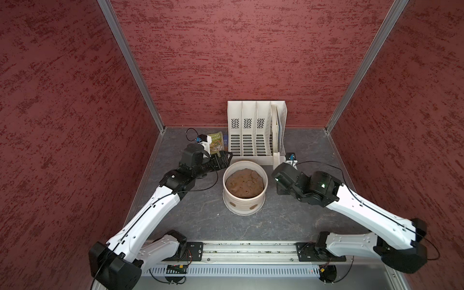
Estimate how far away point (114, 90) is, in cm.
79.6
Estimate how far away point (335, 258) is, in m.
0.636
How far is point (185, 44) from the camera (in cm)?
84.0
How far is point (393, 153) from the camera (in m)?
0.758
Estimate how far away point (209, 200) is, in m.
0.903
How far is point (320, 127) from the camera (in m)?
1.263
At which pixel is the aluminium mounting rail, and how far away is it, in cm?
(219, 253), 76.2 cm
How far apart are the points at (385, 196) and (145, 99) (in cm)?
135.4
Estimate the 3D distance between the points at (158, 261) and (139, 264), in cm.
12.6
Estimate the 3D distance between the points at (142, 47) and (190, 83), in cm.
27.8
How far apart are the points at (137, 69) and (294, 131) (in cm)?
101.7
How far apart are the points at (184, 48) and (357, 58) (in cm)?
88.1
